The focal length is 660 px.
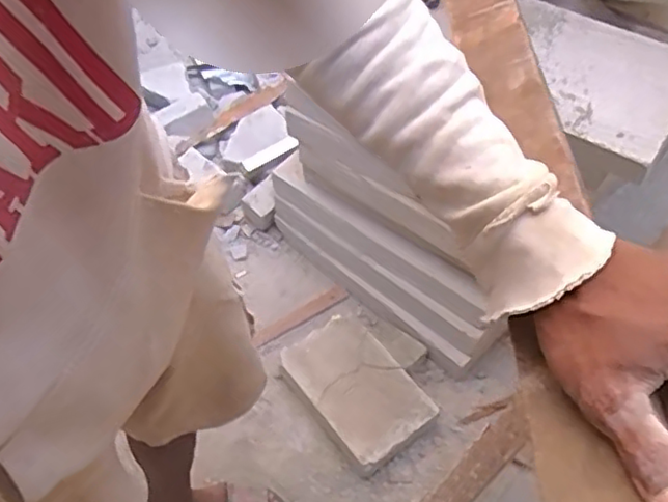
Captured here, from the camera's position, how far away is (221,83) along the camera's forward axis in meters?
2.008

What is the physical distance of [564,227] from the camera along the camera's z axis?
361mm

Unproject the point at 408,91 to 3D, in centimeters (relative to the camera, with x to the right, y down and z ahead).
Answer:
(4.2, -9.0, 37.6)

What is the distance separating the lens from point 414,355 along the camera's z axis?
1.496 meters

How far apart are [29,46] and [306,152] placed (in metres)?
1.130

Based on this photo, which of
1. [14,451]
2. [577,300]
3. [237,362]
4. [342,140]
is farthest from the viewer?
[342,140]

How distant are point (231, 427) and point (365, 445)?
299mm

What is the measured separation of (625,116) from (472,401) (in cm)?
70.9

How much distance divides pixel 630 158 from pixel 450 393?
2.283 feet

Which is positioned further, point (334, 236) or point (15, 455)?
point (334, 236)

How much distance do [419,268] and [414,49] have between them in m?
1.037

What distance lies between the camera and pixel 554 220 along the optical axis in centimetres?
36.3

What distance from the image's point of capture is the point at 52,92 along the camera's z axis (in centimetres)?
31.6

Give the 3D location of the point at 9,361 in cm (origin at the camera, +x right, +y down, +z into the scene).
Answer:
(-18.2, 6.2, 37.2)

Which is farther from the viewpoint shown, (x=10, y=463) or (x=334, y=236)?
(x=334, y=236)

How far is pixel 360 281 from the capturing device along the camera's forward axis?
61.32 inches

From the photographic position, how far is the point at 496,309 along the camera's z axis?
0.381 m

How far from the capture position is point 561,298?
1.174 ft

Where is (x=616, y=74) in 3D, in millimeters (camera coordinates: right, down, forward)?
(436, -273, 1024)

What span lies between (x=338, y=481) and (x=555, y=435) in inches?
42.12

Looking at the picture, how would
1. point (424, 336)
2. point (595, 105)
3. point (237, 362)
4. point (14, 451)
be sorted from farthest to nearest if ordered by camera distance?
point (424, 336) → point (595, 105) → point (237, 362) → point (14, 451)

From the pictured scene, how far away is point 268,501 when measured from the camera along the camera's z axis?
130.3cm

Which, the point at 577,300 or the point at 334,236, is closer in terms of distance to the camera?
the point at 577,300
